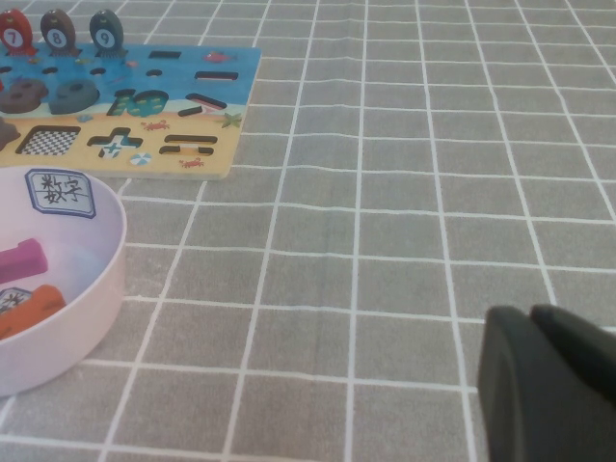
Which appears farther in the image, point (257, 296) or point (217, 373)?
point (257, 296)

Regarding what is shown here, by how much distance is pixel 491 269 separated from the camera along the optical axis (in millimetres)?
309

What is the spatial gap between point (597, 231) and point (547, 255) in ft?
0.125

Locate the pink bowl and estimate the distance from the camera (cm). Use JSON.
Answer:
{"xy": [89, 322], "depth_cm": 26.2}

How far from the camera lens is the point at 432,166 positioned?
0.383m

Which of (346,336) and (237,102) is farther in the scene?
(237,102)

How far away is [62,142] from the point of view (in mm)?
415

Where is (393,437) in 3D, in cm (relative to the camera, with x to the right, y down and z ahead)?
(3.5, 8.4, 23.9)

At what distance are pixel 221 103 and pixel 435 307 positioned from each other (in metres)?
0.242

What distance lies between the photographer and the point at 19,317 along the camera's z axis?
28.0 cm

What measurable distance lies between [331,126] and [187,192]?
0.387 feet

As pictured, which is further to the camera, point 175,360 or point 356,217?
point 356,217

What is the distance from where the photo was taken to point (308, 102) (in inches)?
17.75

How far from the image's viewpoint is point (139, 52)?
0.514 metres

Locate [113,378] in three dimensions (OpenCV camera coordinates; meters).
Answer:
(-0.090, 0.068, 0.268)

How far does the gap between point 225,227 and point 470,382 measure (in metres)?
0.164

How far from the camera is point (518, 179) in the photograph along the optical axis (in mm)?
366

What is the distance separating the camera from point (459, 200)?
1.163 feet
